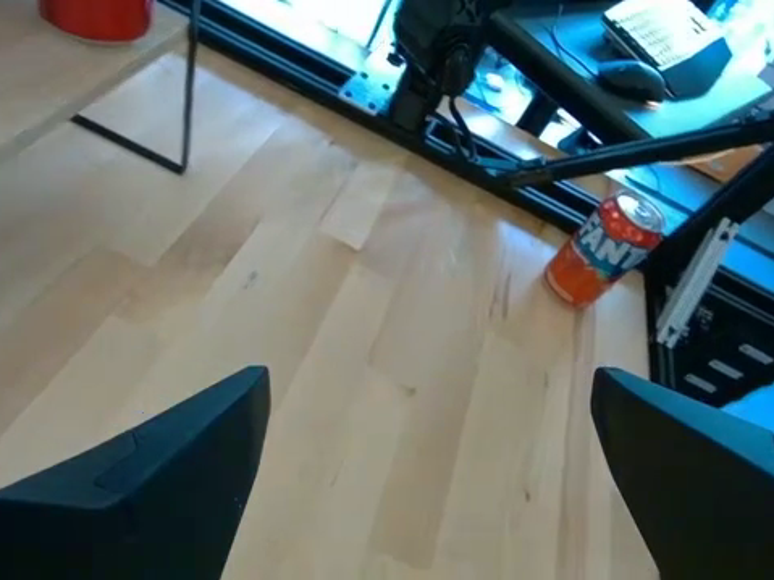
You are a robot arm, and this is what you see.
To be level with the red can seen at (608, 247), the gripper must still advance 39 cm.
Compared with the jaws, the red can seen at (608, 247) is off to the right.
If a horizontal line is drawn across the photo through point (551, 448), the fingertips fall above it.
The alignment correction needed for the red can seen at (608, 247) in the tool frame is 21 cm to the right and 7 cm down.
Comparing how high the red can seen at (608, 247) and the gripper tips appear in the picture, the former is higher.
